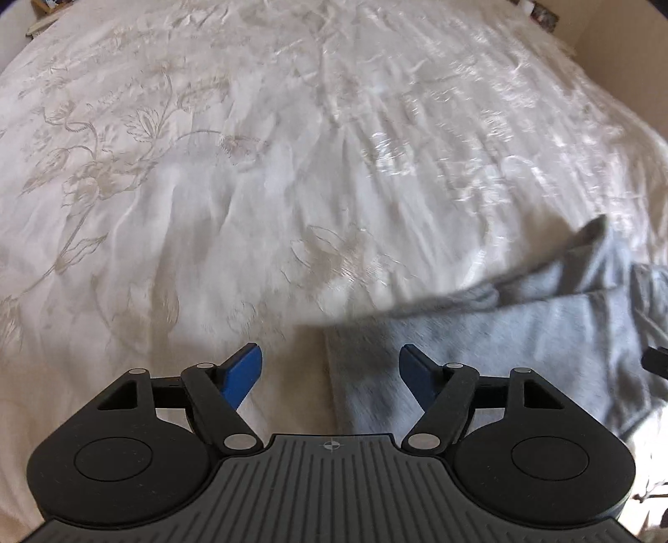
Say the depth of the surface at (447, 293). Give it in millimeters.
About 211 millimetres.
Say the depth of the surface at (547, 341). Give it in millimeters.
About 176 millimetres.
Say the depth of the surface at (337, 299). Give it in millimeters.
About 195 millimetres.
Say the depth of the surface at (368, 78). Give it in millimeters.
About 275 millimetres.
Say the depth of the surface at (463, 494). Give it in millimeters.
About 45 millimetres.
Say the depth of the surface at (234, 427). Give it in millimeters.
About 66 millimetres.
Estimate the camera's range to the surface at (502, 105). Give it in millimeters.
The surface at (502, 105) sits about 326 millimetres away.
